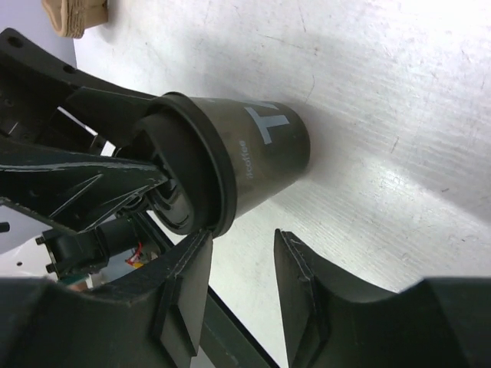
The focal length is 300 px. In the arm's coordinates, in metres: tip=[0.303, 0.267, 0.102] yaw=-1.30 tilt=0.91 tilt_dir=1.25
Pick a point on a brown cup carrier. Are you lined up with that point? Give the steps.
Brown cup carrier: at (70, 15)
Spot straight below the gripper: (340, 172)
Gap right in the image ≈ -0.355 m
Gap up in the image ≈ 0.116 m
Image right, in the arm's axes = (cos(yaw), sin(yaw)) = (cos(-1.30), sin(-1.30)) = (0.267, -0.964)
Image up, in the arm's axes = (-sin(yaw), cos(yaw)) = (0.964, 0.267)
Move = gap right × image right + gap up × image up = -0.355 × (0.267, -0.964) + 0.116 × (0.964, 0.267) = (0.017, 0.373) m
Goal = tip + move = (0.303, 0.267) + (0.017, 0.373) = (0.320, 0.640) m
Length of the move = √(0.017² + 0.373²) = 0.373 m
Lined up (within 0.02 m)? 0.373 ≥ 0.02, so no
